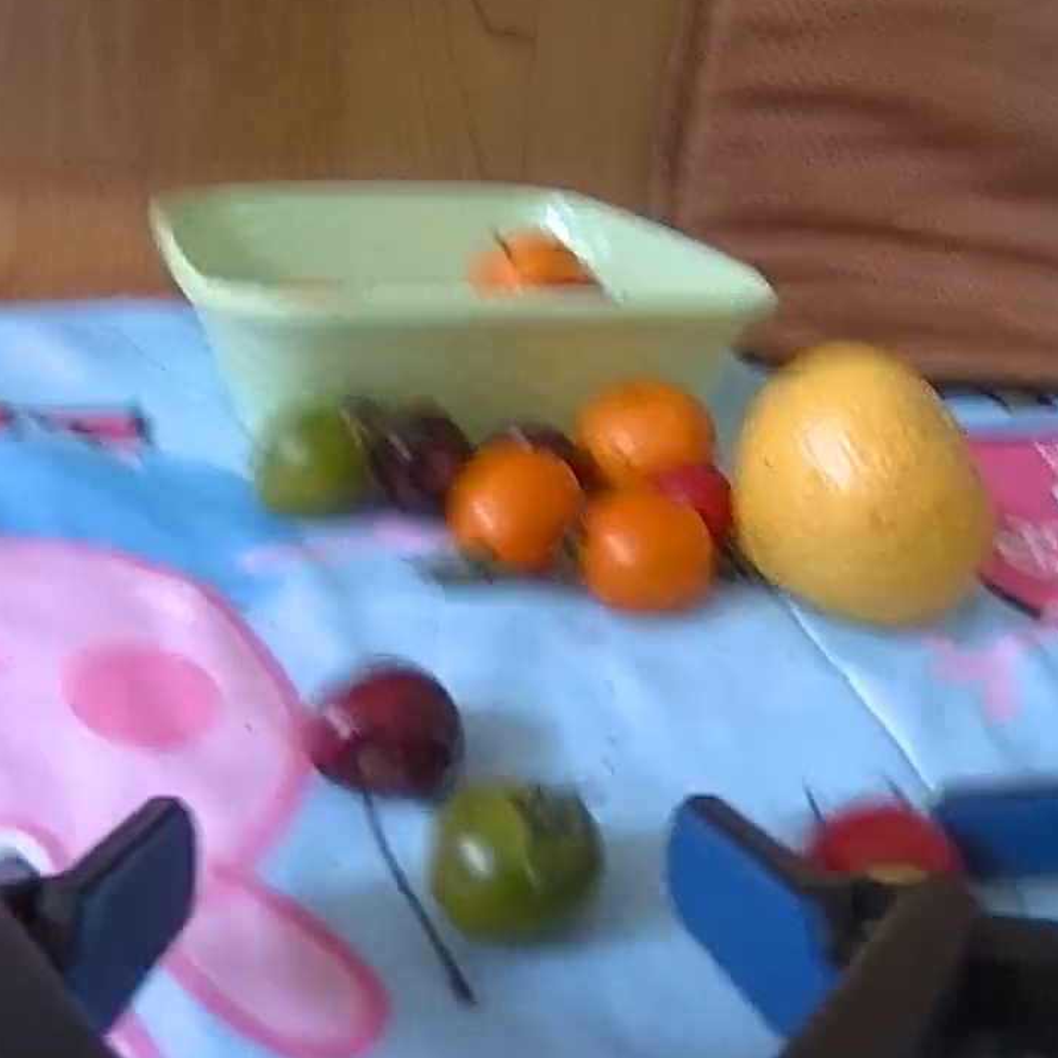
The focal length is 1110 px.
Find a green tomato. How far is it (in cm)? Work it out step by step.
Pixel: (515, 859)
Edge pixels: (430, 854), (600, 874)
Span in pixels = √((600 - 430)² + (874 - 854)²) = 171 px
Physical span ≈ 2.6 cm
Depth = focal length × physical span / span in pixels = 1110 × 2.6 / 171 = 16.9 cm
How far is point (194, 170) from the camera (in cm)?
47.4
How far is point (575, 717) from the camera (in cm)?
22.2
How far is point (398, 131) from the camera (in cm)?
48.8
